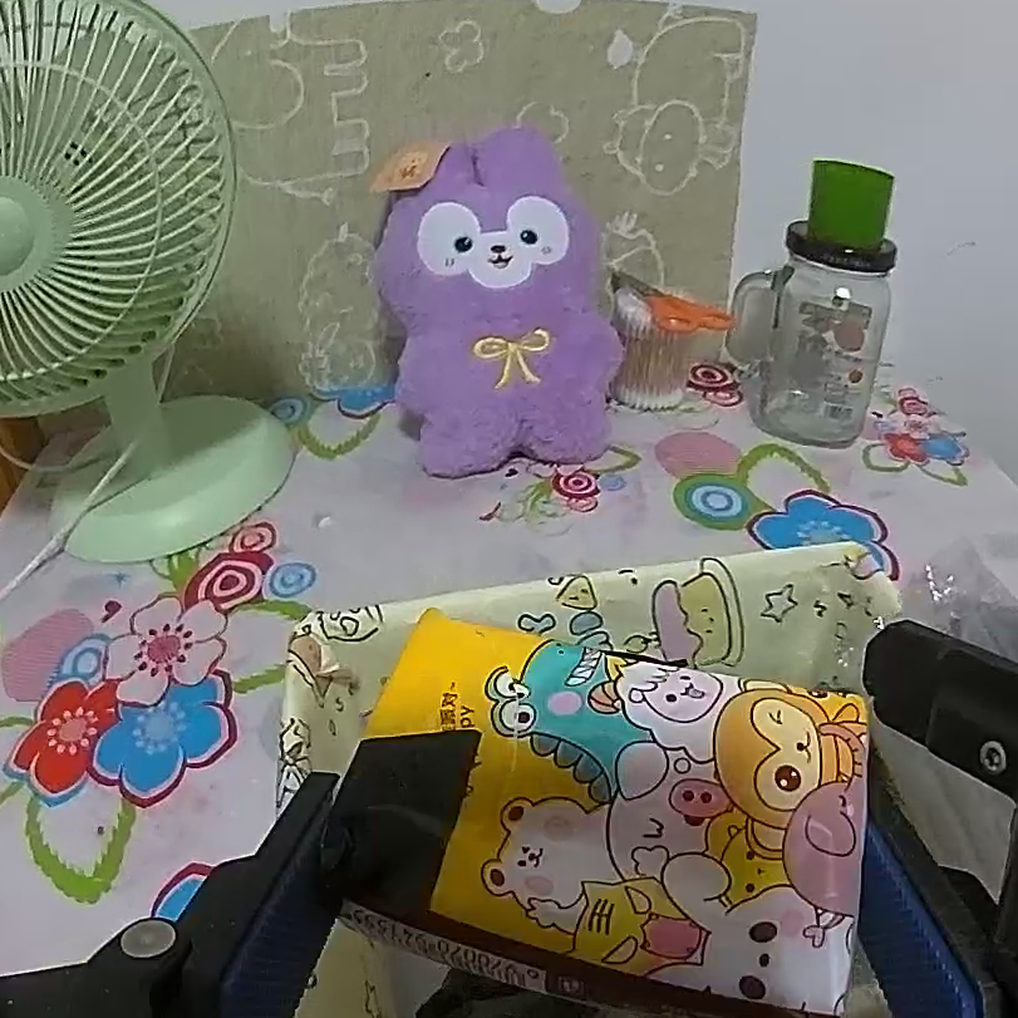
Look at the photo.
1. With the gripper opened to 25cm, will the purple plush bunny at column 487, row 256 fit between the fingers?
(a) Yes (b) No
a
2. Guess how far the green desk fan at column 26, row 187 is from the lens.
(a) 22.0cm (b) 15.4cm
a
3. As seen in the photo, which lies farther from the camera: the yellow cartoon-printed tissue pack at column 654, row 840 or the green lid at column 849, row 193?
(a) the yellow cartoon-printed tissue pack (b) the green lid
b
4. Give me the direct distance from the purple plush bunny at column 487, row 256 to the green lid at column 849, row 193.
(a) 54.6cm (b) 86.2cm (c) 34.6cm (d) 21.9cm
d
